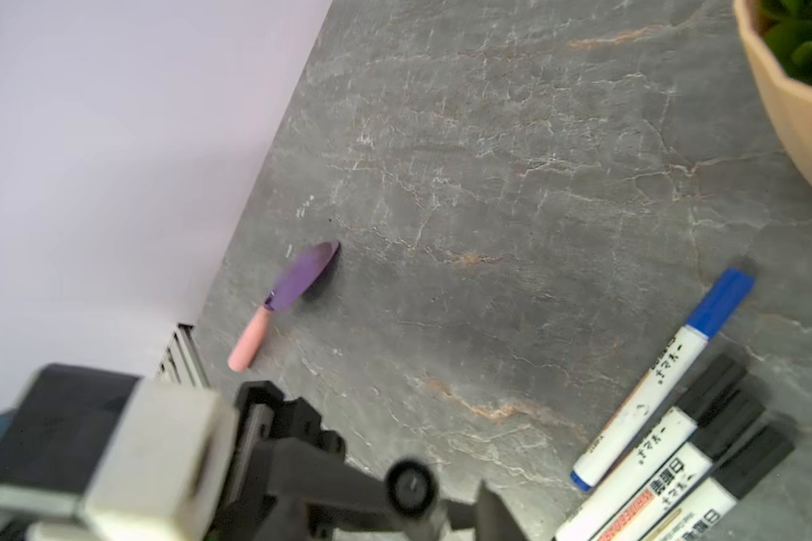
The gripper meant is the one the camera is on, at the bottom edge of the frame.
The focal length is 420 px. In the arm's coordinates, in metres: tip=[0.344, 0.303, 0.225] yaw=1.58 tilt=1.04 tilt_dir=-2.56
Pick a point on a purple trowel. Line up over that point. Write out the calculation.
Purple trowel: at (314, 258)
Spot straight below the gripper: (625, 469)
Gap right in the picture ≈ -0.281 m
Gap up in the picture ≈ 0.193 m
Picture right, in the arm's axes = (cos(yaw), sin(yaw)) = (cos(1.58), sin(1.58)) = (-0.009, 1.000)
Picture up, in the arm's axes = (-sin(yaw), cos(yaw)) = (-1.000, -0.009)
Move = gap right · picture right + gap up · picture up = -0.281 · (-0.009, 1.000) + 0.193 · (-1.000, -0.009) = (-0.190, -0.283) m
Target = tip + move = (0.344, 0.303) + (-0.190, -0.283) = (0.154, 0.020) m
Distance to move = √((-0.190)² + (-0.283)²) = 0.341 m
Already lined up (within 0.02 m)? 0.341 ≥ 0.02, so no
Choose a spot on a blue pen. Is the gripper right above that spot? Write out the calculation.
Blue pen: at (733, 285)
Spot straight below the gripper: (625, 469)
Gap right in the picture ≈ 0.065 m
Gap up in the picture ≈ 0.083 m
Picture right, in the arm's axes = (cos(yaw), sin(yaw)) = (cos(1.58), sin(1.58)) = (-0.009, 1.000)
Picture up, in the arm's axes = (-sin(yaw), cos(yaw)) = (-1.000, -0.009)
Move = gap right · picture right + gap up · picture up = 0.065 · (-0.009, 1.000) + 0.083 · (-1.000, -0.009) = (-0.084, 0.064) m
Target = tip + move = (0.344, 0.303) + (-0.084, 0.064) = (0.260, 0.367) m
Distance to move = √((-0.084)² + 0.064²) = 0.106 m
Lined up (within 0.02 m)? 0.106 ≥ 0.02, so no
